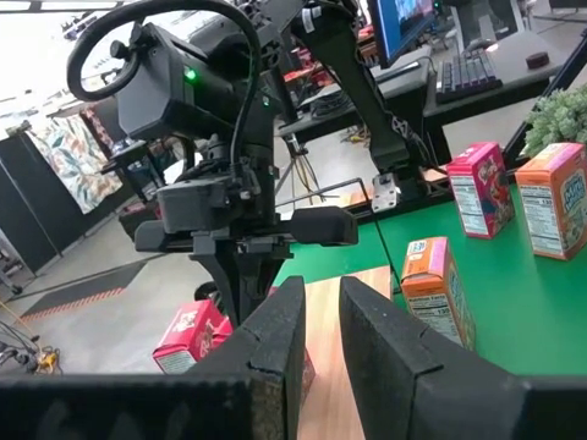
the red box at x=476, y=169 end-to-end length (inches): 5
the red box at x=476, y=169 grasp width (inches): 3
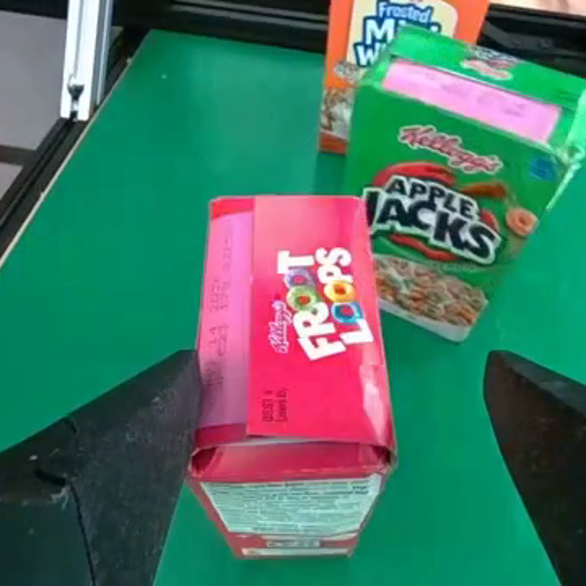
the green cereal box at x=472, y=121 grasp width (inches): 3
